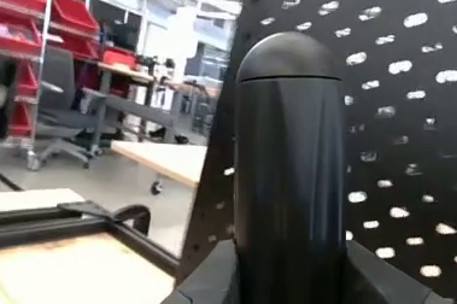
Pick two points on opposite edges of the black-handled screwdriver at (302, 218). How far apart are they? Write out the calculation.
Actual size ~ 2.7 cm
Endpoints: (234, 218), (343, 218)
Apparent size = 343 - 234 = 109 px
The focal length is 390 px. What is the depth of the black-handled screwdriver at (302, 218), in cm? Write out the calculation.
Depth = focal length * actual size / apparent size = 390 * 2.7 / 109 = 9.7 cm
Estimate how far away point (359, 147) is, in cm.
23.2
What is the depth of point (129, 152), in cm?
137.5
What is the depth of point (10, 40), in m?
2.925
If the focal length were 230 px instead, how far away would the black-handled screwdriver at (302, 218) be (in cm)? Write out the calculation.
Depth = focal length * actual size / apparent size = 230 * 2.7 / 109 = 5.7 cm
